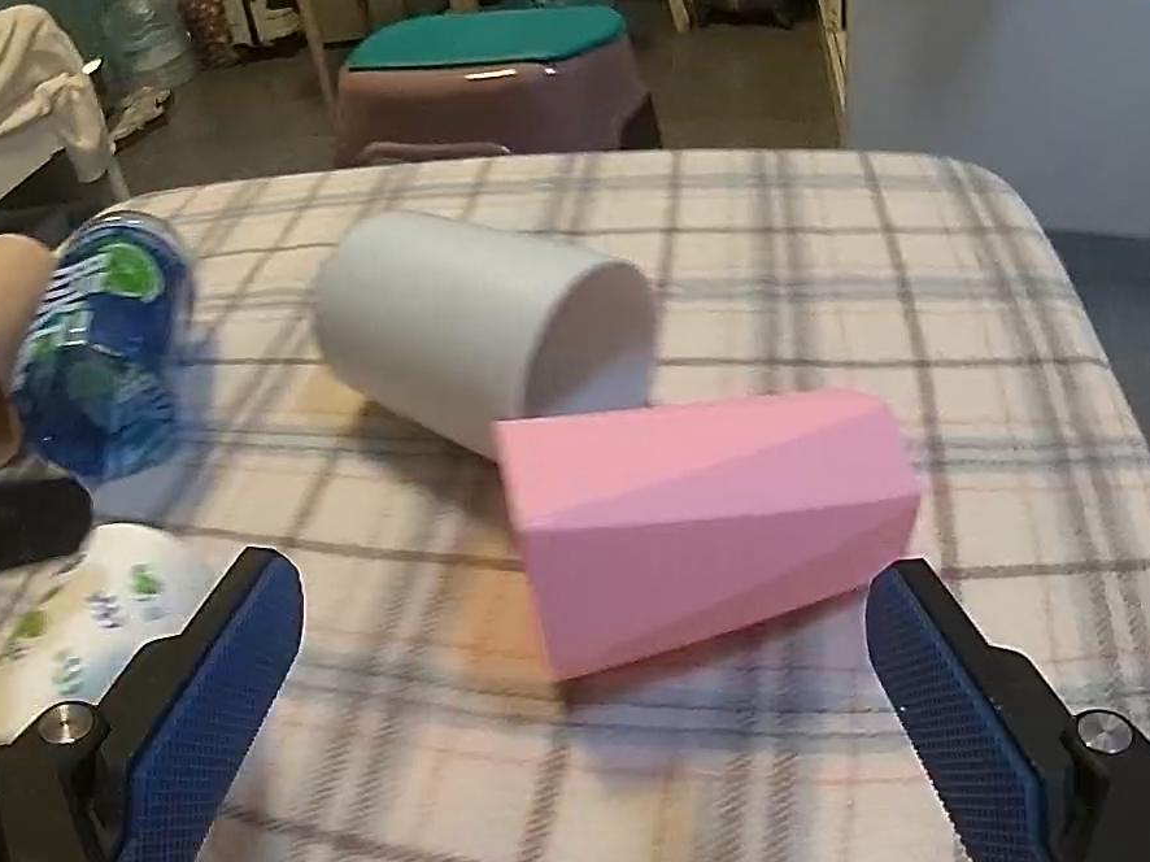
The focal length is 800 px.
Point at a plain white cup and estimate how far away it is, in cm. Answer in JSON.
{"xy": [461, 329], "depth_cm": 22.1}
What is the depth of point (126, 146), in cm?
215.8
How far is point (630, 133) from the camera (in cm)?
81.1
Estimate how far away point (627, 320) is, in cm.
24.9
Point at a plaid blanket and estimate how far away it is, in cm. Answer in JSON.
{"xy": [706, 850], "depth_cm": 15.3}
